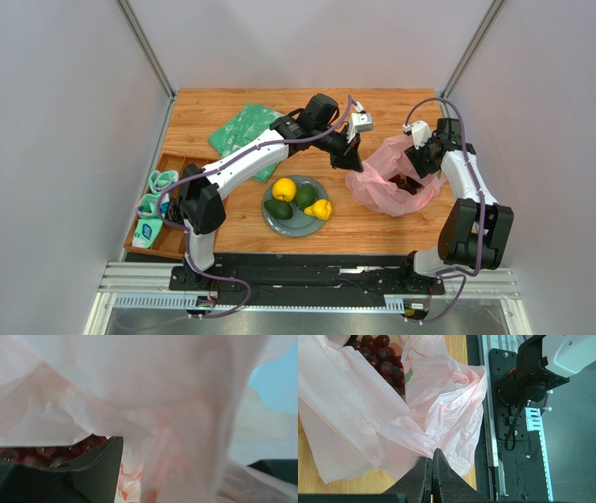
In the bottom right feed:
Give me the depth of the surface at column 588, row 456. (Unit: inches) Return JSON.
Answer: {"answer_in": 20.6}
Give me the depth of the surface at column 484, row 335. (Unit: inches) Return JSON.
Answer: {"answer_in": 20.1}
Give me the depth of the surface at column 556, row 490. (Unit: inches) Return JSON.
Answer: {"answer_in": 18.3}
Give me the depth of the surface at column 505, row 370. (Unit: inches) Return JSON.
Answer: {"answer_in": 19.3}
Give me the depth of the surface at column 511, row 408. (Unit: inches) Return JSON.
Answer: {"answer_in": 18.1}
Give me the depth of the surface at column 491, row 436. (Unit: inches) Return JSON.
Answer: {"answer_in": 17.6}
